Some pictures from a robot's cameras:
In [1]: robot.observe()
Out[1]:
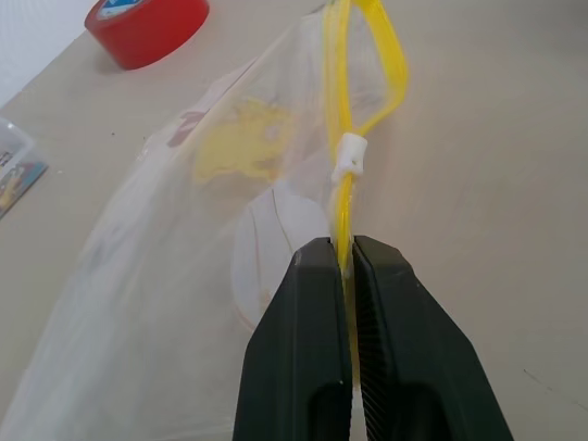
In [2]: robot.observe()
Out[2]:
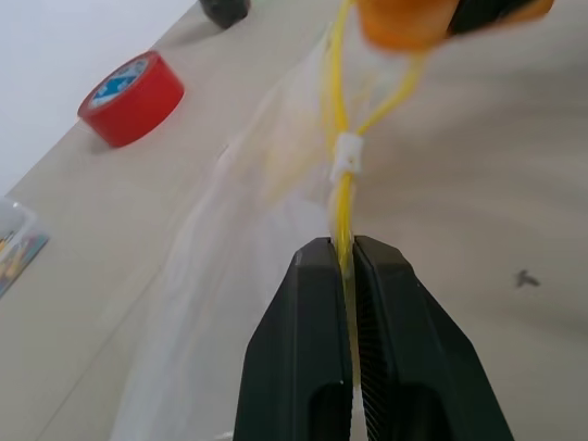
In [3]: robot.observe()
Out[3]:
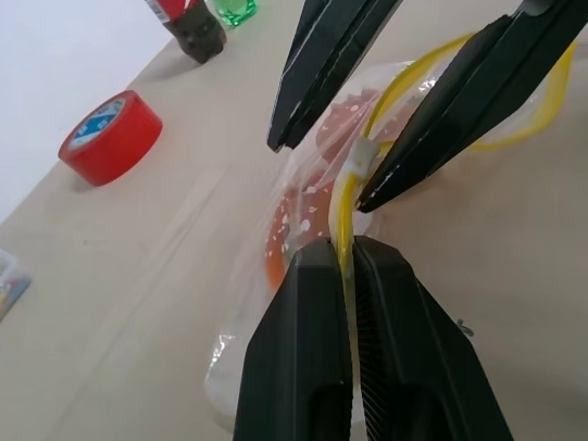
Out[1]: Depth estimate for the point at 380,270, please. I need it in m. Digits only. 0.077
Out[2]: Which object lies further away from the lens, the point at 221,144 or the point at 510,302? point at 221,144
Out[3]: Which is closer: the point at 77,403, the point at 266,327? point at 266,327
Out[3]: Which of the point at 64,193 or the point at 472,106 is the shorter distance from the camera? point at 472,106
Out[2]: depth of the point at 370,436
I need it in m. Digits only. 0.072
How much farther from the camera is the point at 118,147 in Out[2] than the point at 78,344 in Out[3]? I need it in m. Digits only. 0.170
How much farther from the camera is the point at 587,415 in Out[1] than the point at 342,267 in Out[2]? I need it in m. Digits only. 0.023
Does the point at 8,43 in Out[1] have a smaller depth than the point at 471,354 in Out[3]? no
